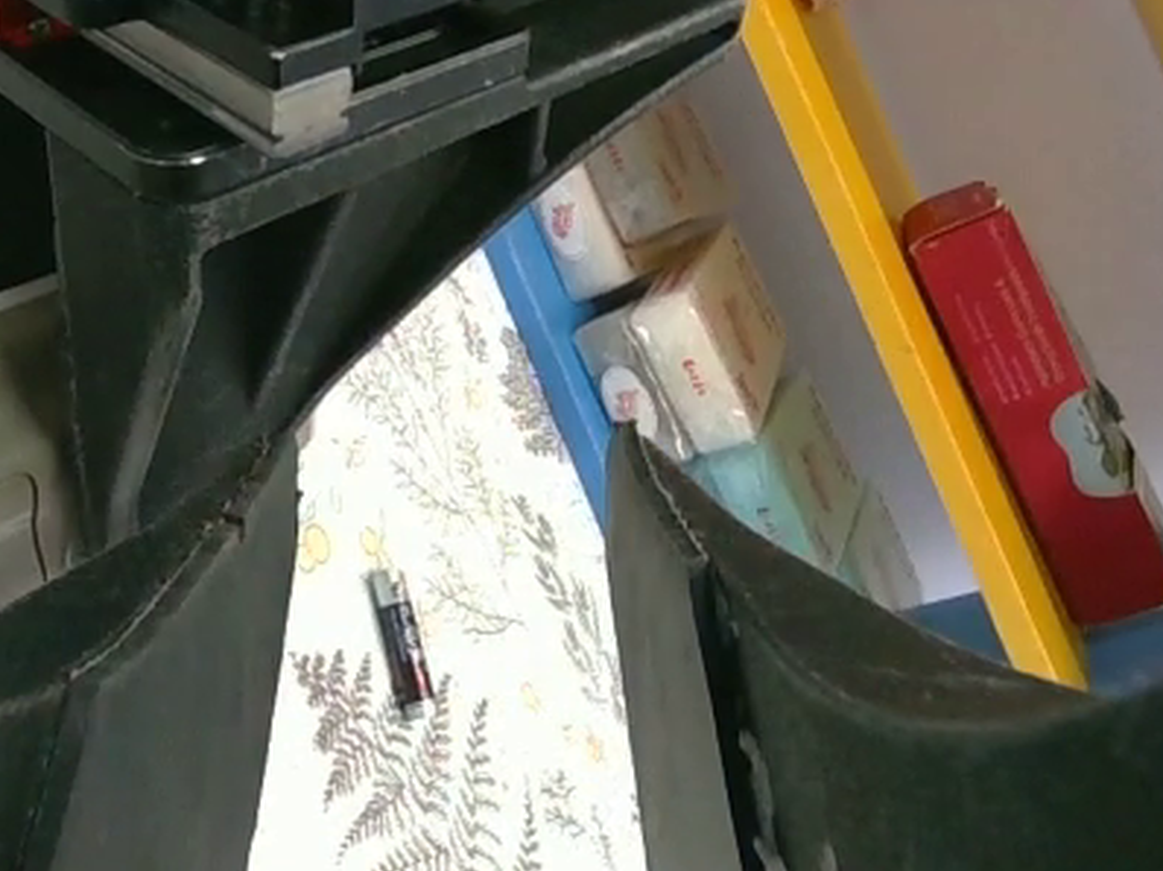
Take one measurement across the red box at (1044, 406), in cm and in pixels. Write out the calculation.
Real size ≈ 19.1 cm
Edges: (948, 193), (1138, 611)
Size in pixels = sqrt((1138 - 948)^2 + (611 - 193)^2) = 459 px
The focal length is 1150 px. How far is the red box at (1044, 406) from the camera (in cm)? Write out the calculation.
Distance = focal length * real size / size in pixels = 1150 * 19.1 / 459 = 47.9 cm
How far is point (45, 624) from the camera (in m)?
0.086
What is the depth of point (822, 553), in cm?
48.0
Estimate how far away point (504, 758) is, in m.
0.361
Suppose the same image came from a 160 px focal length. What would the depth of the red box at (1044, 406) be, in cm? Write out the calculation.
Distance = focal length * real size / size in pixels = 160 * 19.1 / 459 = 6.7 cm
